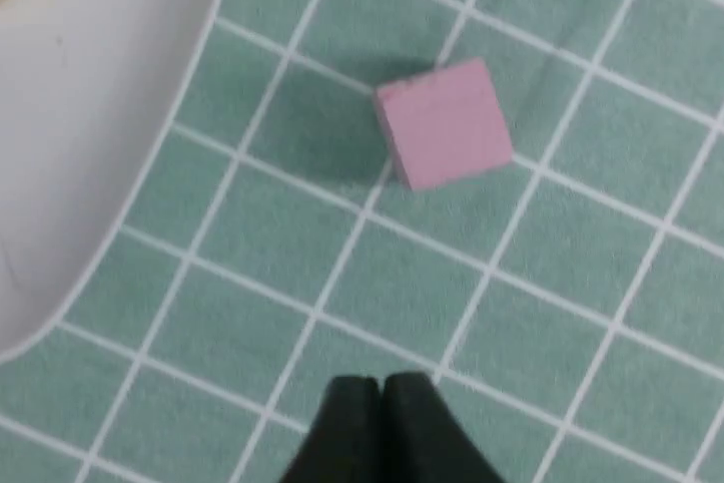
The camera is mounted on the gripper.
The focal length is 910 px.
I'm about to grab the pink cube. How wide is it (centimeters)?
3.6 cm
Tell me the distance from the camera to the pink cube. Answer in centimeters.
28.5 cm
